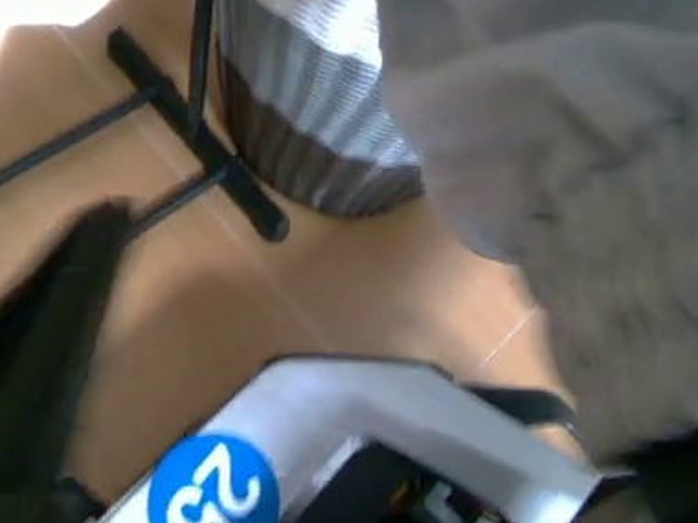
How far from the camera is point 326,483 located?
0.467 m

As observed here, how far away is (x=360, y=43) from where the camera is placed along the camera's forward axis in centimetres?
45.1

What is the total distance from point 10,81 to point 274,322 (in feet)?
1.593

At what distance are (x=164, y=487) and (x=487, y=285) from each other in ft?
1.858

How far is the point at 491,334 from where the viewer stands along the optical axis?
0.844 meters

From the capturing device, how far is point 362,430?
1.582 feet

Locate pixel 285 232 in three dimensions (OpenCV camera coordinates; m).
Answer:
(-0.086, -0.041, 0.807)

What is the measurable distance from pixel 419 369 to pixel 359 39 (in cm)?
26.8

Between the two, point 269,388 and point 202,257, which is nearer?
point 269,388

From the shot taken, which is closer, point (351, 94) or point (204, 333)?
point (351, 94)

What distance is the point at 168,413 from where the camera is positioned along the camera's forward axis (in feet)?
2.259

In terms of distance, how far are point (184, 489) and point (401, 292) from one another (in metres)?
0.455

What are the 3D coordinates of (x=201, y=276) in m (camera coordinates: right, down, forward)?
(-0.190, 0.018, 0.756)

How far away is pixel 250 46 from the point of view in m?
0.515

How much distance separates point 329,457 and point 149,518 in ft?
0.462

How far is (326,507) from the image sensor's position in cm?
46.3

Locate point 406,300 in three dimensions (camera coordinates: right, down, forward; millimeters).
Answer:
(77, 51, 823)

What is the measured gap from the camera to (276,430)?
0.462 m

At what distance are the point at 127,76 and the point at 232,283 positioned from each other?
0.341 metres

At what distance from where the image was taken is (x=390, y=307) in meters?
0.814
